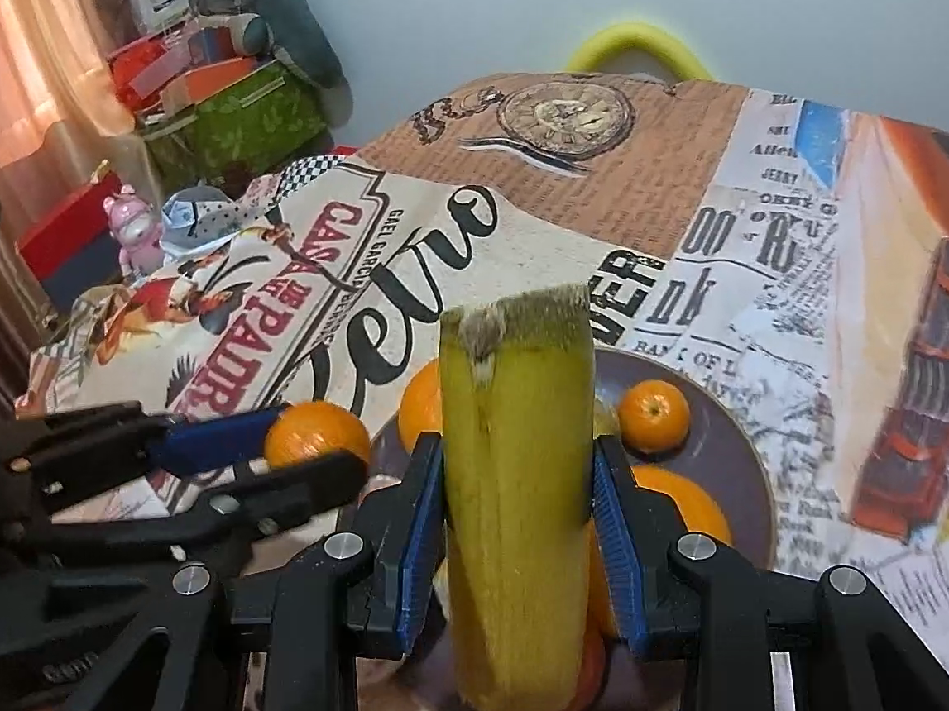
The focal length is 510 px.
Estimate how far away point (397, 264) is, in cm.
35.4
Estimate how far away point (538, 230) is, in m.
0.380
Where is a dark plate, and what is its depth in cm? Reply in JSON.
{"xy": [719, 459], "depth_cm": 21.4}
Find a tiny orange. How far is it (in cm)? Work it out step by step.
Position in the image: (654, 411)
Edges: (649, 379), (660, 452)
Span in pixels = √((660 - 649)² + (452 - 379)²) = 74 px
Physical span ≈ 3.4 cm
Depth = focal length × physical span / span in pixels = 510 × 3.4 / 74 = 23.4 cm
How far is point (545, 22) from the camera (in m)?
1.103
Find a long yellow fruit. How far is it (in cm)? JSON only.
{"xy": [517, 358], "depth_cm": 9.7}
